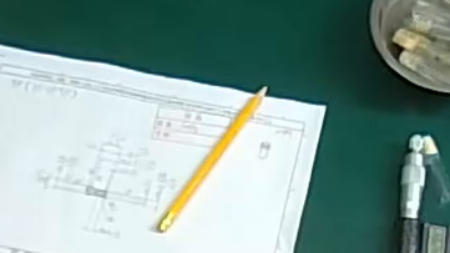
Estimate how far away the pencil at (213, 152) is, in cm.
64.1
